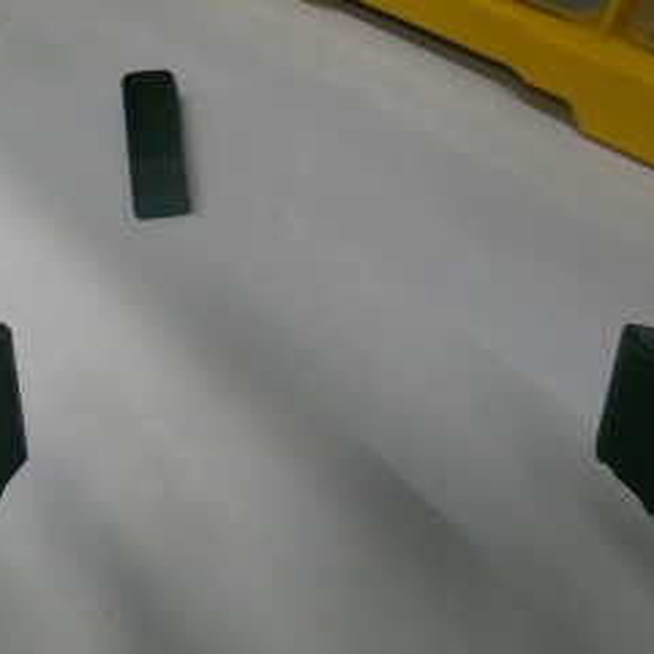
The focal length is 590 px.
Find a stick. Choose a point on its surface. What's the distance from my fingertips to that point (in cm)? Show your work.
Where the fingertips would meet: at (307, 361), depth ≈ 11.2 cm
Stick: at (153, 143), depth ≈ 17.4 cm
Forward = object depth − fingertip depth = 17.4 − 11.2 = 6.2 cm
Right of the fingertips ≈ -4.0 cm
Down from the fingertips ≈ -6.0 cm
Straight-line distance = √(forward² + right² + down²) = √(6.2² + (-4.0)² + (-6.0)²) = 9.5 cm
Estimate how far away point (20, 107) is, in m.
0.200
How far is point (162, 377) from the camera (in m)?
0.137
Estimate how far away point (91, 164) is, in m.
0.183
